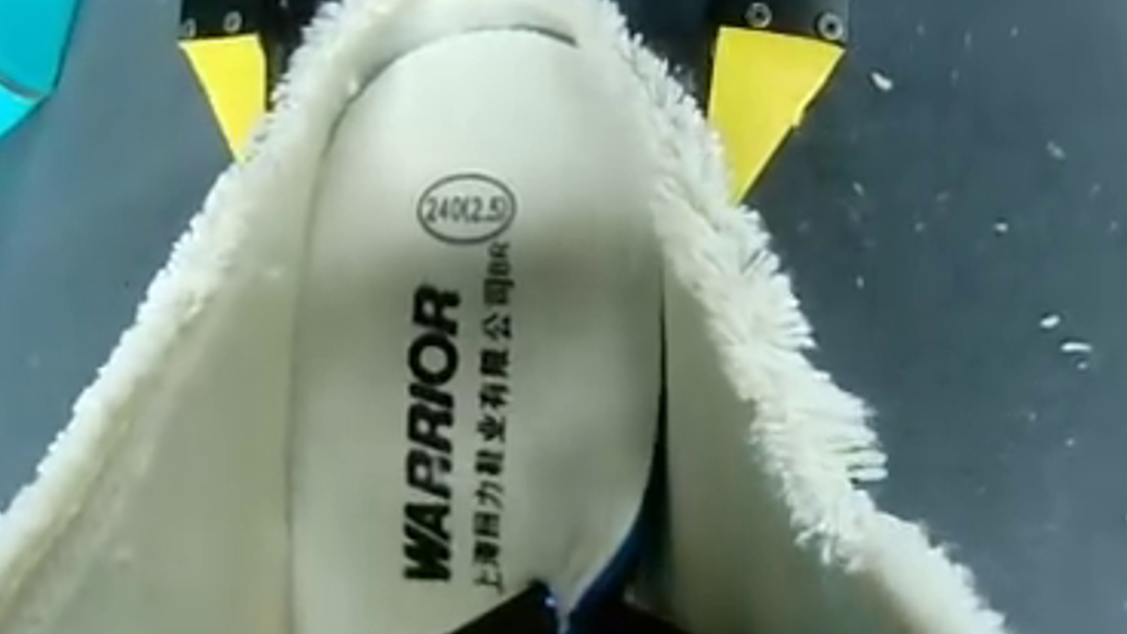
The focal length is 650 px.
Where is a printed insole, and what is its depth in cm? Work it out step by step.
Position in the image: (479, 283)
Edge pixels: (295, 421), (656, 421)
Apparent size = 656 - 295 = 361 px
Physical size ≈ 5.8 cm
Depth = focal length · physical size / apparent size = 650 · 5.8 / 361 = 10.4 cm
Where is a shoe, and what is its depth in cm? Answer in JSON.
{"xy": [467, 344], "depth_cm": 10.0}
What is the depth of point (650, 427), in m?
0.097
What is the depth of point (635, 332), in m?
0.097
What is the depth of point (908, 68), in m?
0.120
